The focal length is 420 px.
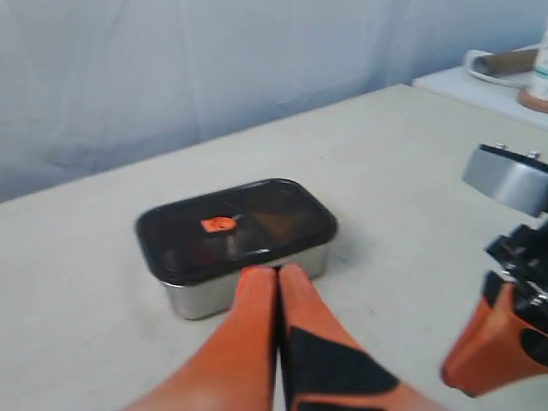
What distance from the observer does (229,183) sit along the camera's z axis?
70.9cm

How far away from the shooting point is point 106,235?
595mm

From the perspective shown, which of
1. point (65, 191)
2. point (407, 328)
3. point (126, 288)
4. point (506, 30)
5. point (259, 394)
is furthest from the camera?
point (506, 30)

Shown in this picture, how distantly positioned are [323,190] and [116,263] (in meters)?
0.329

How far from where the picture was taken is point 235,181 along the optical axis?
0.715 metres

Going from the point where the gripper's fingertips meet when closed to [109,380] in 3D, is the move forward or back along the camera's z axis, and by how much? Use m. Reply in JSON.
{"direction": "forward", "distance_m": 0.288}

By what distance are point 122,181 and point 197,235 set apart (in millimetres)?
307

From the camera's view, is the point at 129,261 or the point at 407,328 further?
the point at 129,261

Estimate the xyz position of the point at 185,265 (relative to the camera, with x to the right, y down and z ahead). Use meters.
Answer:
(-0.090, 0.081, 0.433)

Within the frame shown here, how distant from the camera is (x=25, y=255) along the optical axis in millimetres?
564

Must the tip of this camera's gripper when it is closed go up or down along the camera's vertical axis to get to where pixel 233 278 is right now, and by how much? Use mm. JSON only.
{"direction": "down", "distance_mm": 65}

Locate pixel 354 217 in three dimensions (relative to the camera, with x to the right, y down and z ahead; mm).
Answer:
(120, 46, 621)

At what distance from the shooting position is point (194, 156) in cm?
79.5

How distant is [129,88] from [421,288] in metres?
0.594

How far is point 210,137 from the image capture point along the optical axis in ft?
3.010

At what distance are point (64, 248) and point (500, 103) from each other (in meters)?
0.934

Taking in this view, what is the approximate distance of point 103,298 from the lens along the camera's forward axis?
49.7cm

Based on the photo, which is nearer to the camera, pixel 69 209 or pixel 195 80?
pixel 69 209

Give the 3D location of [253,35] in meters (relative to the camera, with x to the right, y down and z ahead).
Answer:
(-0.039, -0.307, 0.862)

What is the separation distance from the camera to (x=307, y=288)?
0.331 ft

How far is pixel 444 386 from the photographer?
1.291 feet

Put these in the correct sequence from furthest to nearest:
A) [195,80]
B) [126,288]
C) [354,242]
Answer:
1. [195,80]
2. [354,242]
3. [126,288]

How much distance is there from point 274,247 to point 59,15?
1.673 ft

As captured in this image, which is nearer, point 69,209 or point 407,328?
point 407,328

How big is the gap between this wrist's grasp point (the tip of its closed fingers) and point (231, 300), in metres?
0.362

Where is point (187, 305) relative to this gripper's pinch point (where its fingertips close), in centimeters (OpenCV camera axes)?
(-9.2, 9.3, 32.4)

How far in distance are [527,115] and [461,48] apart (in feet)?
1.492
